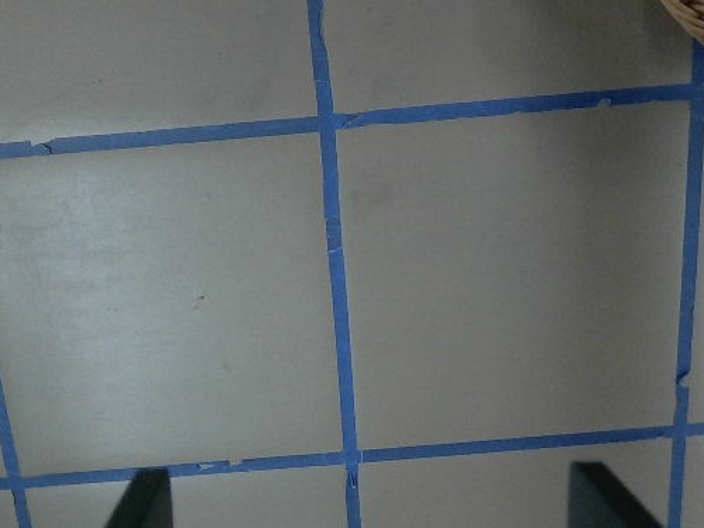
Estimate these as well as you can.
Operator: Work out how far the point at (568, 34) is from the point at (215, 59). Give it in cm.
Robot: 21.8cm
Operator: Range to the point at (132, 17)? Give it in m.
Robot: 0.388m
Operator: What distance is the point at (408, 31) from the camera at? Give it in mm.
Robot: 400mm
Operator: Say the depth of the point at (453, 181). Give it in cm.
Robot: 42.6cm
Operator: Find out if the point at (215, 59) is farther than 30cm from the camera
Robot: Yes
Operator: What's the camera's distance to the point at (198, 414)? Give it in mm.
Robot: 461mm
